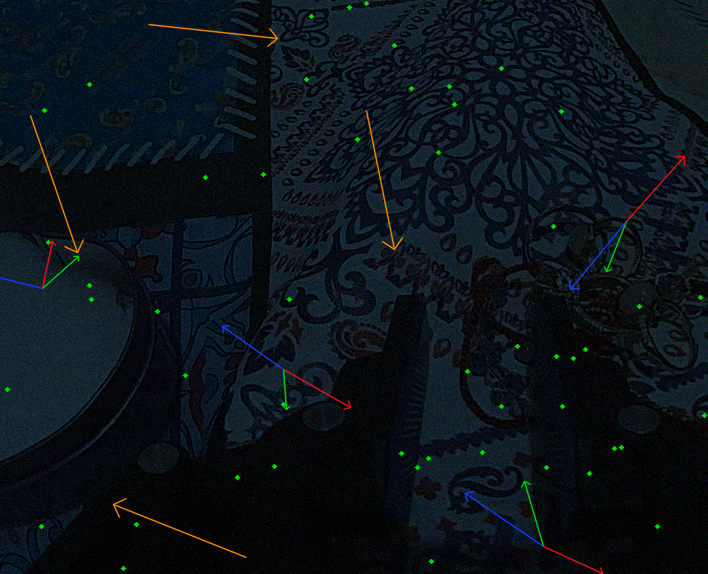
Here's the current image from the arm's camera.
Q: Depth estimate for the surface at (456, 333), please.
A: 126 millimetres
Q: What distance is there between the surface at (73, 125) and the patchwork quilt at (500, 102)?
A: 174 millimetres
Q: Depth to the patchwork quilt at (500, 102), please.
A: 158 millimetres
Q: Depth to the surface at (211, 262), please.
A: 177 millimetres
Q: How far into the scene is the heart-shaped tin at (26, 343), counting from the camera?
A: 135 millimetres
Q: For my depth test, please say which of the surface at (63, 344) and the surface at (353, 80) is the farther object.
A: the surface at (353, 80)
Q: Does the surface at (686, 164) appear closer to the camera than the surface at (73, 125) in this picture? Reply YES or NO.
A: YES
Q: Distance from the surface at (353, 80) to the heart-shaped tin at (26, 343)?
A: 155 millimetres
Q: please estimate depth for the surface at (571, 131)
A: 153 millimetres
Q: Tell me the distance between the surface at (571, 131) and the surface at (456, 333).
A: 76 millimetres
